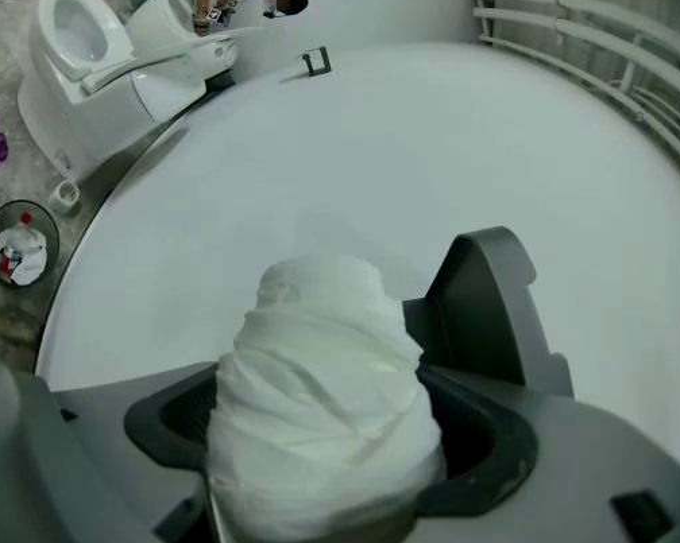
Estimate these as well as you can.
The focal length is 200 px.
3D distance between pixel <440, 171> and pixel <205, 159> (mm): 507
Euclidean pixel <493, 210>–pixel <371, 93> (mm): 444
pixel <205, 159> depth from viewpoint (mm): 397
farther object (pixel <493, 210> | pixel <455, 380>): pixel <493, 210>
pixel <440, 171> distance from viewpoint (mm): 224
